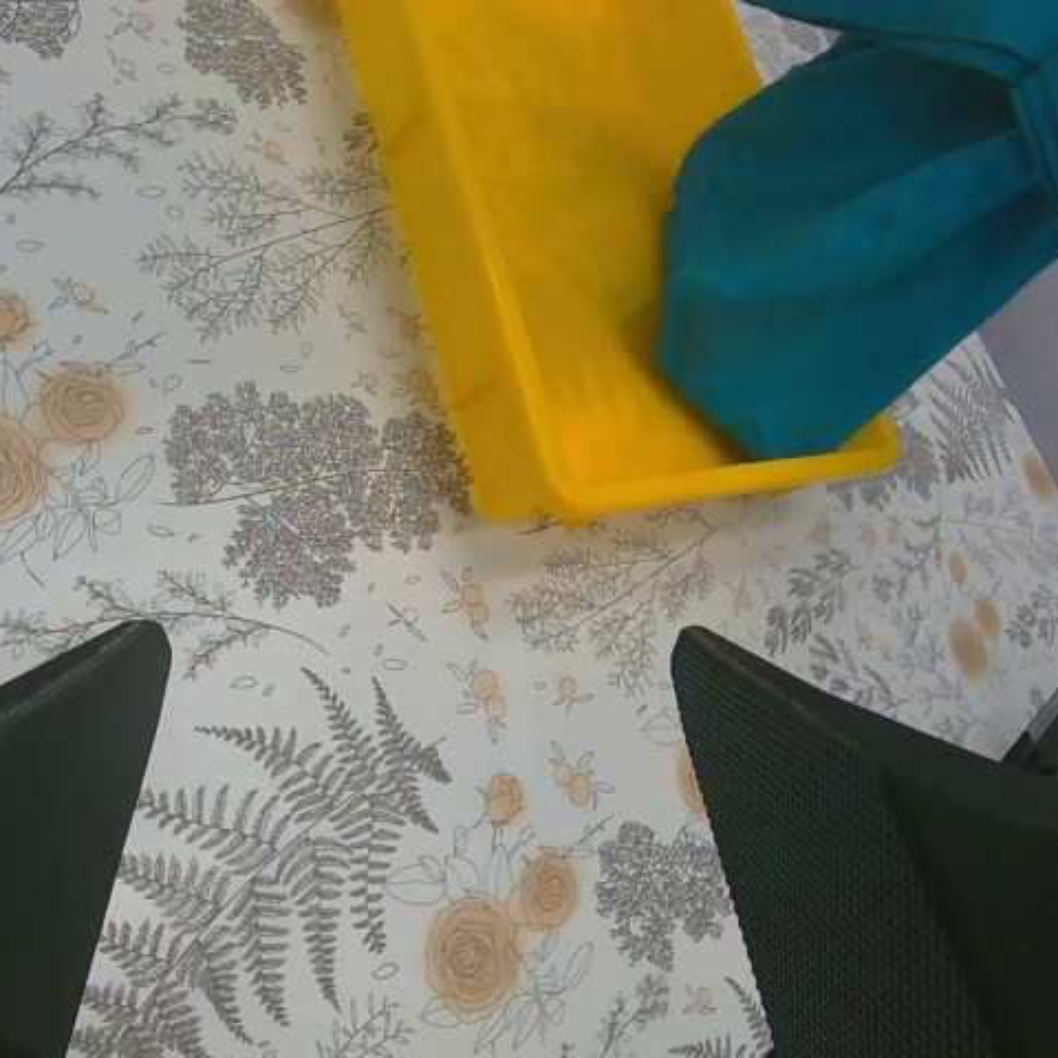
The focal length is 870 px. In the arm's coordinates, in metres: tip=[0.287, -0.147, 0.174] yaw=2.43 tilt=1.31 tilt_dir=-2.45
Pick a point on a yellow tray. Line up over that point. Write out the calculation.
Yellow tray: pixel (538, 122)
Going straight down, the gripper lands at: (161, 751)
Offset right in the image: about 0.161 m
Offset up in the image: about 0.346 m
Image right, in the arm's axes = (cos(yaw), sin(yaw)) = (cos(2.43), sin(2.43)) = (-0.757, 0.653)
Image up, in the arm's axes = (-sin(yaw), cos(yaw)) = (-0.653, -0.757)
Move = offset right * image right + offset up * image up = 0.161 * (-0.757, 0.653) + 0.346 * (-0.653, -0.757) = (-0.348, -0.157) m
New position = tip + move = (0.287, -0.147) + (-0.348, -0.157) = (-0.061, -0.304) m
Distance to move = sqrt((-0.348)^2 + (-0.157)^2) = 0.382 m
Already lined up (within 0.02 m)? 0.382 >= 0.02, so no
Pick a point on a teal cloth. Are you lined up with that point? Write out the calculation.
Teal cloth: pixel (891, 188)
Going straight down, the gripper lands at: (161, 751)
Offset right in the image: about 0.252 m
Offset up in the image: about 0.244 m
Image right, in the arm's axes = (cos(yaw), sin(yaw)) = (cos(2.43), sin(2.43)) = (-0.757, 0.653)
Image up, in the arm's axes = (-sin(yaw), cos(yaw)) = (-0.653, -0.757)
Move = offset right * image right + offset up * image up = 0.252 * (-0.757, 0.653) + 0.244 * (-0.653, -0.757) = (-0.350, -0.020) m
New position = tip + move = (0.287, -0.147) + (-0.350, -0.020) = (-0.063, -0.167) m
Distance to move = sqrt((-0.350)^2 + (-0.020)^2) = 0.351 m
Lined up (within 0.02 m)? 0.351 >= 0.02, so no
